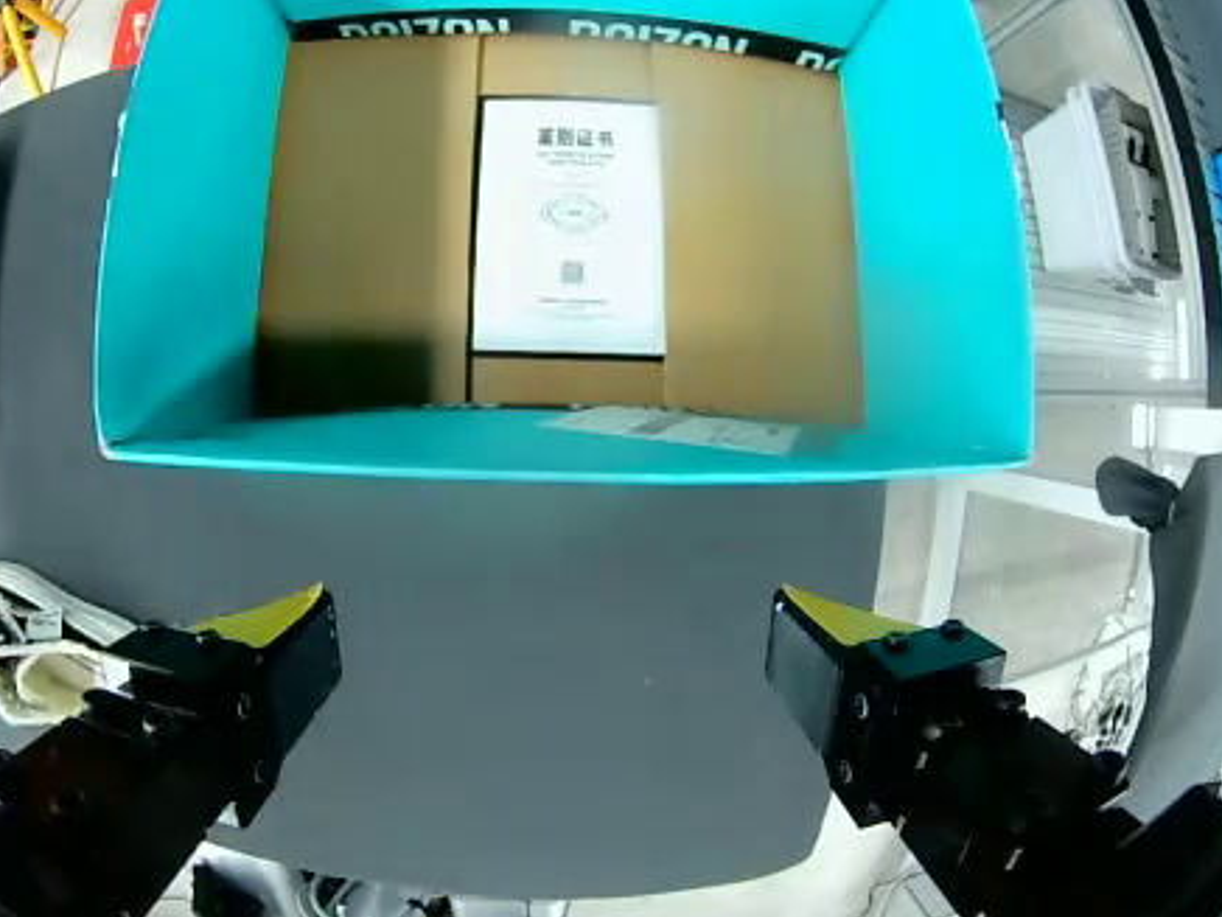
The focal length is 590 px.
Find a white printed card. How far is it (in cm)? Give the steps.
Pixel: (573, 228)
Opposite edges: (475, 228), (662, 228)
Size in the image = 662 − 475 = 187 px
True size ≈ 11.4 cm
Depth = focal length × true size ÷ size in the image = 590 × 11.4 ÷ 187 = 36.0 cm
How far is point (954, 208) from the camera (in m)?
0.247
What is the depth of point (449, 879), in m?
0.352
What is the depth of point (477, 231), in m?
0.347
